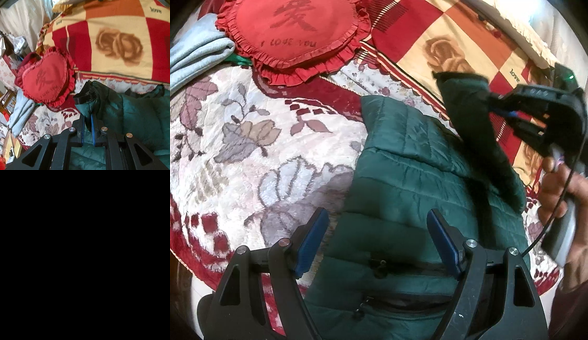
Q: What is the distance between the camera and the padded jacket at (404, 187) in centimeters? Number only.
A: 19.8
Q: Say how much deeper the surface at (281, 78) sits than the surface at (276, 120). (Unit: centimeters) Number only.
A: 3.8
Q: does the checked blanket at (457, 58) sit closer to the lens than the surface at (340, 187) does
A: No.
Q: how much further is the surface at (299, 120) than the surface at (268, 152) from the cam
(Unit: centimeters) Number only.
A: 7.0
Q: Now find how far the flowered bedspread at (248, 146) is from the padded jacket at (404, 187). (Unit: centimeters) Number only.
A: 24.3
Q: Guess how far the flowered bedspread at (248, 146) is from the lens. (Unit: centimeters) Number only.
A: 19.1
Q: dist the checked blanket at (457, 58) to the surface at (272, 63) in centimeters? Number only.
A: 49.9
